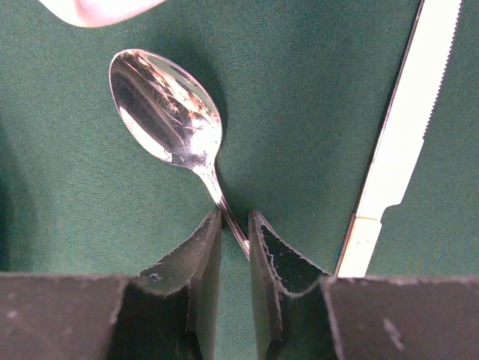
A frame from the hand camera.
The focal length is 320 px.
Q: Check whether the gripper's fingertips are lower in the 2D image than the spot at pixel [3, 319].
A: No.
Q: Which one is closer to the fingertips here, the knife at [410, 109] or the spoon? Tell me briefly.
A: The nearer one: the spoon.
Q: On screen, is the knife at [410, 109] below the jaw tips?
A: No.
